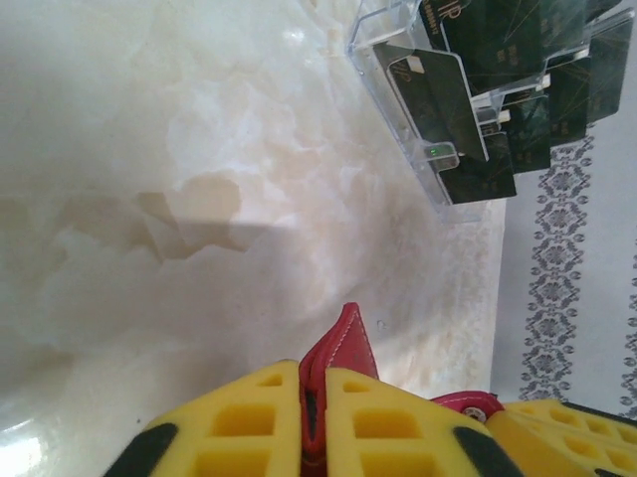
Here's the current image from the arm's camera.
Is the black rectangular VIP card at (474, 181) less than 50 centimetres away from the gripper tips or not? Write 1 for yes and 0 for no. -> 1
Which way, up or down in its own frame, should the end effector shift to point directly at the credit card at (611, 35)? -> It's up.
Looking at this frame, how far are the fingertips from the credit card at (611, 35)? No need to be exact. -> About 28 centimetres straight-line.
